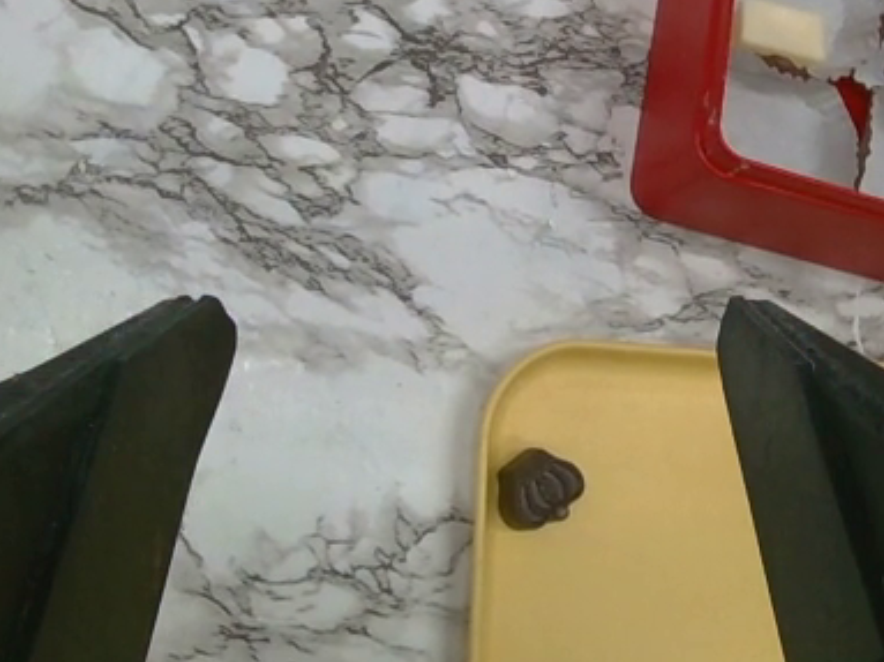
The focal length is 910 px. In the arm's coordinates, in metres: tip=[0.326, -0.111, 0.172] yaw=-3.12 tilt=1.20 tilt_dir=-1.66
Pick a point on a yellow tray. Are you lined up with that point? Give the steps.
Yellow tray: pixel (622, 621)
Spot straight below the gripper: (356, 409)
Error right in the image ≈ 0.090 m
Error up in the image ≈ -0.066 m
Image right, in the arm's axes = (cos(yaw), sin(yaw)) = (cos(-3.12), sin(-3.12)) = (-1.000, -0.022)
Image up, in the arm's axes = (-sin(yaw), cos(yaw)) = (0.022, -1.000)
Move = error right * image right + error up * image up = 0.090 * (-1.000, -0.022) + (-0.066) * (0.022, -1.000) = (-0.091, 0.064) m
Goal = tip + move = (0.326, -0.111) + (-0.091, 0.064) = (0.235, -0.047) m
Length of the move = sqrt((-0.091)^2 + 0.064^2) = 0.111 m
Lined up (within 0.02 m)? 0.111 >= 0.02, so no
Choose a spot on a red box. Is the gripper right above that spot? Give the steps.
Red box: pixel (693, 183)
Spot straight below the gripper: (356, 409)
Error right in the image ≈ 0.103 m
Error up in the image ≈ 0.073 m
Image right, in the arm's axes = (cos(yaw), sin(yaw)) = (cos(-3.12), sin(-3.12)) = (-1.000, -0.022)
Image up, in the arm's axes = (-sin(yaw), cos(yaw)) = (0.022, -1.000)
Move = error right * image right + error up * image up = 0.103 * (-1.000, -0.022) + 0.073 * (0.022, -1.000) = (-0.101, -0.075) m
Goal = tip + move = (0.326, -0.111) + (-0.101, -0.075) = (0.225, -0.186) m
Length of the move = sqrt((-0.101)^2 + (-0.075)^2) = 0.126 m
Lined up (within 0.02 m)? 0.126 >= 0.02, so no
